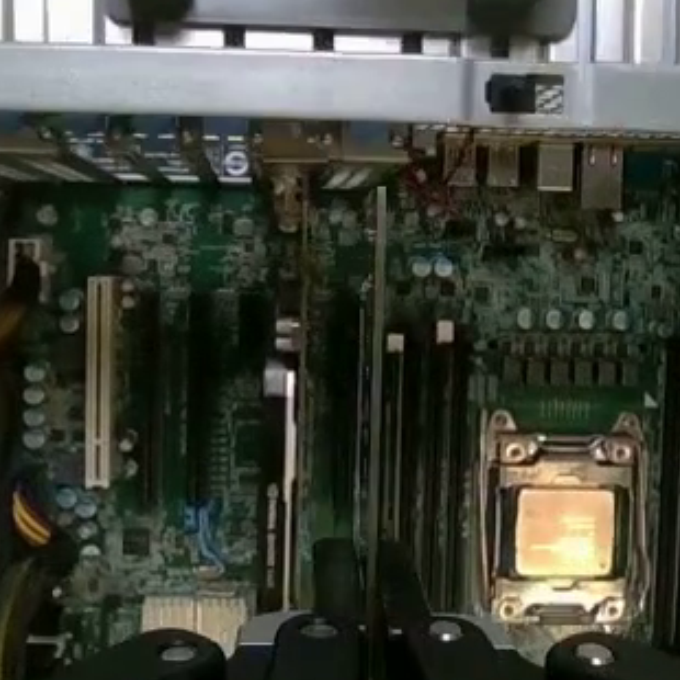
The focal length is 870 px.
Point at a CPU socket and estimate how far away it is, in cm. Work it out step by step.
Position in the image: (564, 512)
Edge pixels: (564, 435), (564, 624)
Size in pixels = 624 − 435 = 189 px
Actual size ≈ 8.3 cm
Distance from the camera = focal length × actual size ÷ size in pixels = 870 × 8.3 ÷ 189 = 38.2 cm
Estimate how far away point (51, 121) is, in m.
0.24
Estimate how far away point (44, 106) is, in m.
0.21
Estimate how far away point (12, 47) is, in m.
0.21
